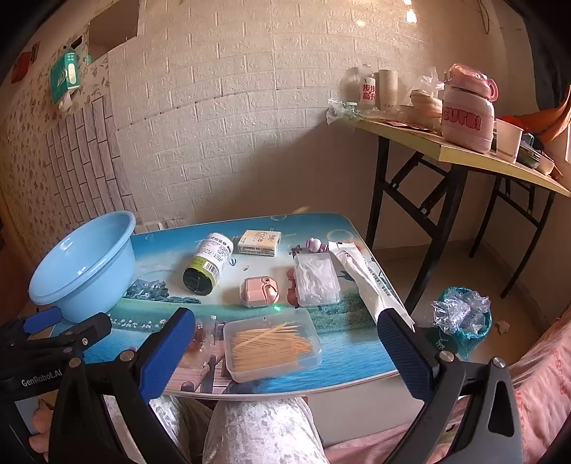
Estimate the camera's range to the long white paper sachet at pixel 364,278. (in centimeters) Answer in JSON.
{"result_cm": 26.6}
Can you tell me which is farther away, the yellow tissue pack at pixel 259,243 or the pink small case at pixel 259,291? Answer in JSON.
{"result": "yellow tissue pack"}
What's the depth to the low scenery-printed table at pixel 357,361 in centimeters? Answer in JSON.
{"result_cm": 19.6}
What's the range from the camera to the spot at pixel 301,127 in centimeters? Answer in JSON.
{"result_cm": 72.6}
